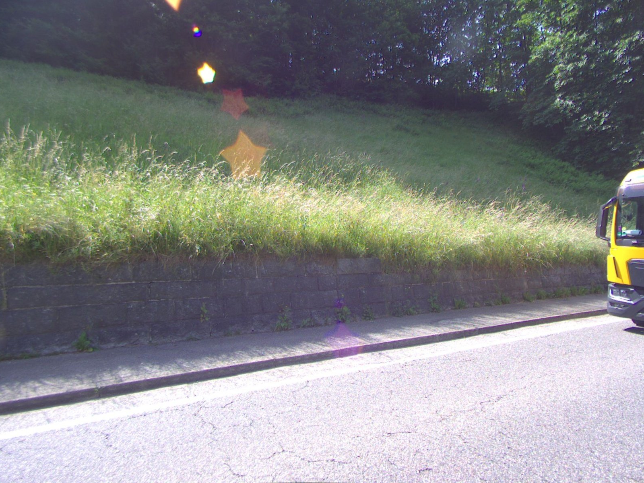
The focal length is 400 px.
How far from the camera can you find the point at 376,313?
7.99 m

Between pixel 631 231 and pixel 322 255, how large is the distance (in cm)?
585

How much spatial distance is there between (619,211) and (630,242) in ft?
2.10

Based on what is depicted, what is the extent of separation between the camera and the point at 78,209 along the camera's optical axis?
6.21 m

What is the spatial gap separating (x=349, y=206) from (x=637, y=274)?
5557 mm

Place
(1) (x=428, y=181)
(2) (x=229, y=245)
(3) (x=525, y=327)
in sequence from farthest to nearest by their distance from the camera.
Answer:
1. (1) (x=428, y=181)
2. (3) (x=525, y=327)
3. (2) (x=229, y=245)

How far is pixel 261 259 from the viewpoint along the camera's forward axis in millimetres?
6904

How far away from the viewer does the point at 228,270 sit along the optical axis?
6566mm

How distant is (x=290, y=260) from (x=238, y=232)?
105 cm

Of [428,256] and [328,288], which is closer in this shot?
[328,288]

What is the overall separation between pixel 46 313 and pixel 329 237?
474 centimetres

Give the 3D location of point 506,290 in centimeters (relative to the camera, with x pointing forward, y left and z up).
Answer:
(1032, -474, -121)

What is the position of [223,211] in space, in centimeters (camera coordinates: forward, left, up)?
(700, 175, 51)

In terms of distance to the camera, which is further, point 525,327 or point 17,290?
point 525,327

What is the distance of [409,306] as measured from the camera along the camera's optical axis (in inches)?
329

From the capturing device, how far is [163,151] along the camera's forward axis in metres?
12.1

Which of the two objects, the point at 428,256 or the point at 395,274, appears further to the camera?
the point at 428,256

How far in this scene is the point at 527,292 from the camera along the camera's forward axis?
10.7 meters

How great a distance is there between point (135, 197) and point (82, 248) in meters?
1.70

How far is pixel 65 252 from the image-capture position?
5333 mm

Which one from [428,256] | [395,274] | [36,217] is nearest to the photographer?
[36,217]

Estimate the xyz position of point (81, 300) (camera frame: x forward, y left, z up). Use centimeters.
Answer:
(533, 329, -77)

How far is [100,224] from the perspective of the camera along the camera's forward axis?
563 cm
